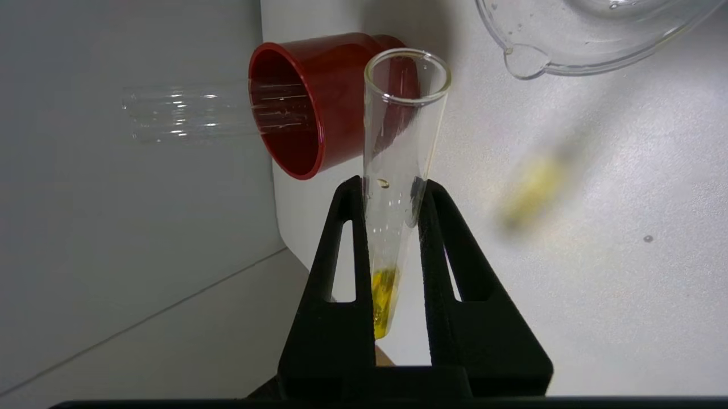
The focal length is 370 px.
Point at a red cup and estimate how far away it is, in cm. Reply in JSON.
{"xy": [319, 63], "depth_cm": 19.9}
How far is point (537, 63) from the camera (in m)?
0.150
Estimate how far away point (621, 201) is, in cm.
18.1
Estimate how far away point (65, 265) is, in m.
0.380
